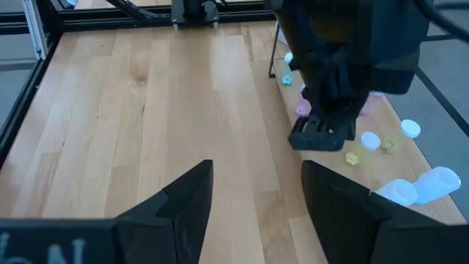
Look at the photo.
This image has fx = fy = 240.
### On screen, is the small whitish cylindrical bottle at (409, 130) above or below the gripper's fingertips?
above

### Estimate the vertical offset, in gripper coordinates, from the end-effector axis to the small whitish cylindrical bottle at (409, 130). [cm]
down 6.6 cm

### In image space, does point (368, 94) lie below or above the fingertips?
above

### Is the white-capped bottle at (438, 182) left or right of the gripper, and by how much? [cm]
right 24.8 cm

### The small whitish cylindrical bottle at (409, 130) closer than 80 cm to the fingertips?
yes

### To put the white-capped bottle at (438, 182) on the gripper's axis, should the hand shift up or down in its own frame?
down

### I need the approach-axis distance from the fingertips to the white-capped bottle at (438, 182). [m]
about 0.158 m

